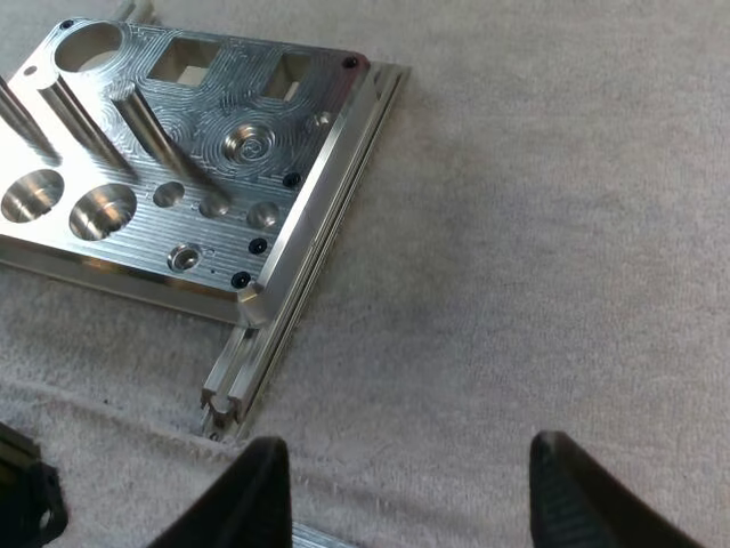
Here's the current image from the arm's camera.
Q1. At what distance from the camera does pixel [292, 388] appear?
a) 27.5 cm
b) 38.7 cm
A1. b

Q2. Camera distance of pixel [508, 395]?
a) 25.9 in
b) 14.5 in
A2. b

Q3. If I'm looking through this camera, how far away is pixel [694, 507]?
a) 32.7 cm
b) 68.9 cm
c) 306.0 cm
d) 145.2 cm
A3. a

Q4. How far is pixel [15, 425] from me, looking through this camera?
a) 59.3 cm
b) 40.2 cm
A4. b

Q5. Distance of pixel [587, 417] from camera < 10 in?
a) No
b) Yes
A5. a

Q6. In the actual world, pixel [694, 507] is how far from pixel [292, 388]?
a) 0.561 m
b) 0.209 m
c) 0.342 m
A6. b

